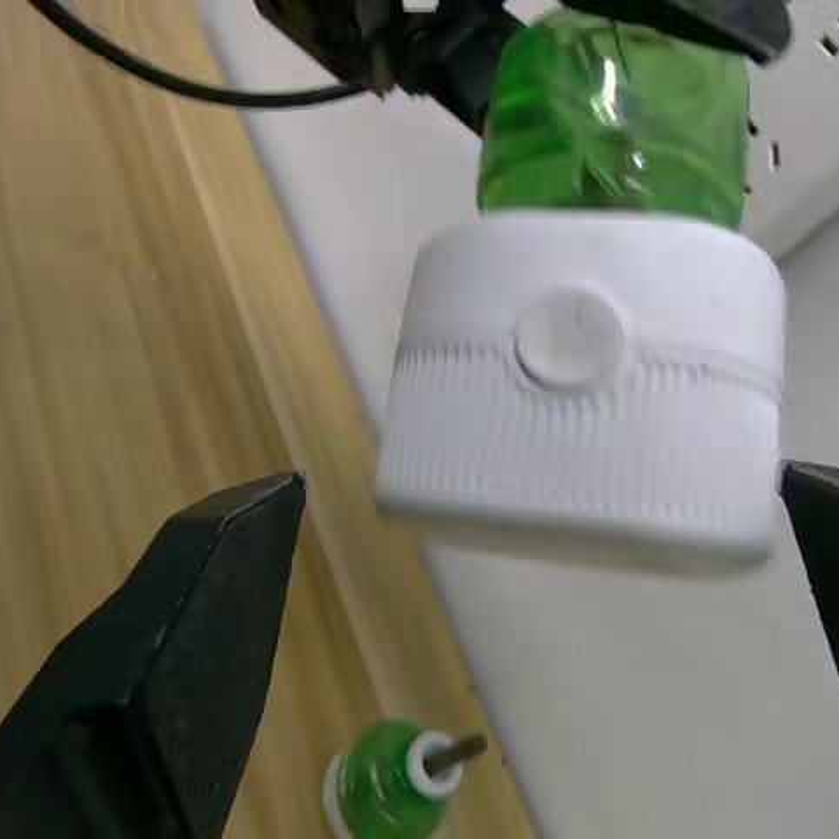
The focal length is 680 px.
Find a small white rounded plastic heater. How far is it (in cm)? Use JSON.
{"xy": [586, 383], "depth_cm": 8.1}
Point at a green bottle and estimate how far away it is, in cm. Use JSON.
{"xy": [388, 787], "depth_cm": 23.7}
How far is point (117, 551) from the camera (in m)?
0.270
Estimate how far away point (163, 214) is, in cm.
38.8
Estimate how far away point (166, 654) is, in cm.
6.1
